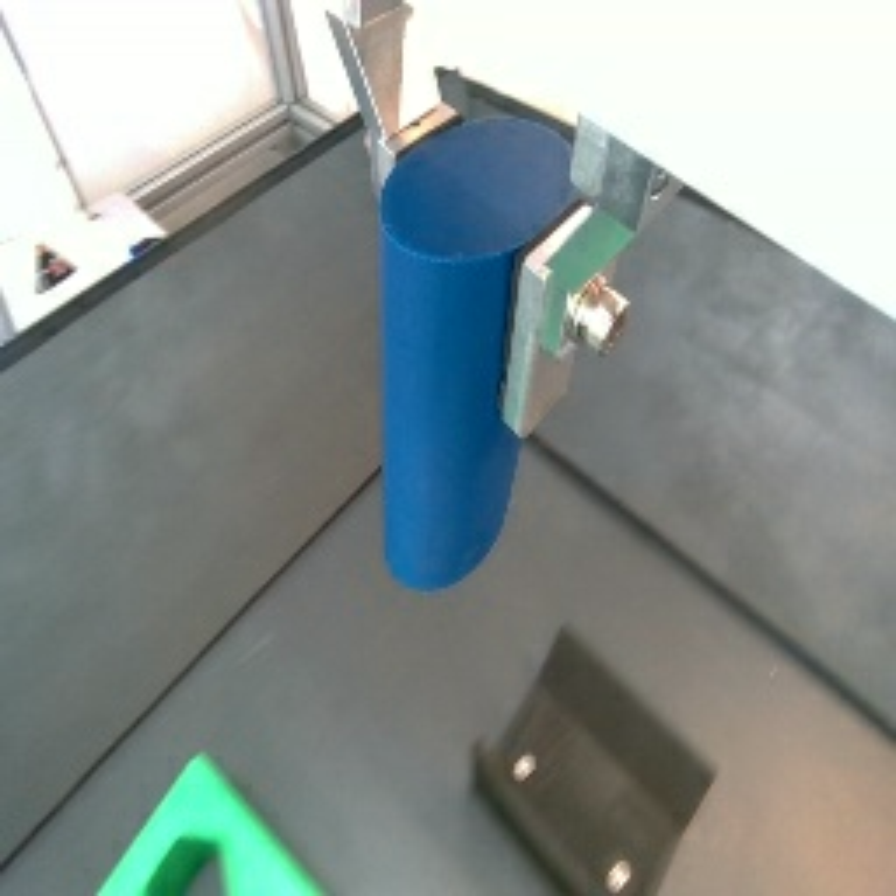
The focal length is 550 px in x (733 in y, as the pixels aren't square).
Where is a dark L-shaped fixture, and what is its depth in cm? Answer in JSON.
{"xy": [589, 782], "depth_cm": 37.9}
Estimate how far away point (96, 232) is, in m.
0.581
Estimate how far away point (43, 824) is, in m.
0.386
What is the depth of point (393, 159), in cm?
13.0
